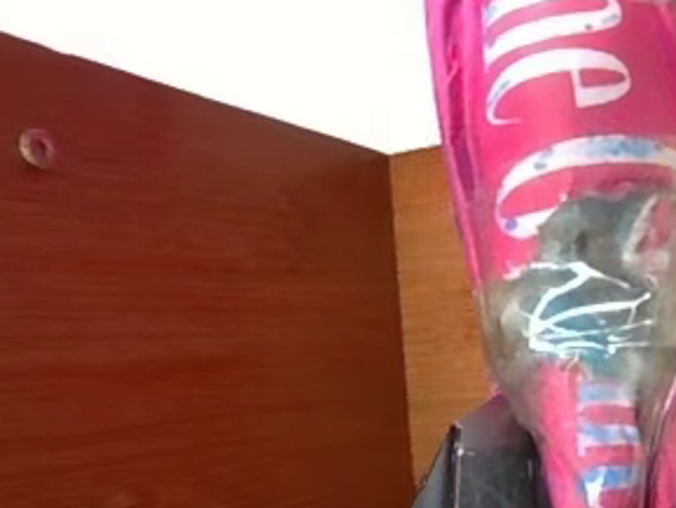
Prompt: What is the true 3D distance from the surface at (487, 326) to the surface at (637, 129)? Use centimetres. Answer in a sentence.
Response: Measured point to point, the surface at (487, 326) and the surface at (637, 129) are 2.0cm apart.

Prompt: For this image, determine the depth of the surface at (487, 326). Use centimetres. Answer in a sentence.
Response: The surface at (487, 326) is at a depth of 7.6cm.

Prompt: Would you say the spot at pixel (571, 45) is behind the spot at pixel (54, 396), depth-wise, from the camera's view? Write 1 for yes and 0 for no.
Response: 0

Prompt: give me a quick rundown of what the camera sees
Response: A shiny pink package with white lettering and a see-through patch is close to the camera on the right, with a dark part below it. Behind it are reddish-brown and lighter orange-brown wood-look panels that meet at a corner. The area above the panels is bright white.

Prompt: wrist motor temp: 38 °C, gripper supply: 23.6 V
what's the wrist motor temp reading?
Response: 38 °C

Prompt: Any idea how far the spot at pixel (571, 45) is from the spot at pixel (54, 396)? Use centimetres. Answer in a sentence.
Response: The vector from the spot at pixel (571, 45) to the spot at pixel (54, 396) has a length of 14.9cm.

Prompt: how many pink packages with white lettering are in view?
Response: Just one

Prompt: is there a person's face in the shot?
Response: No, there's no face in the shot.

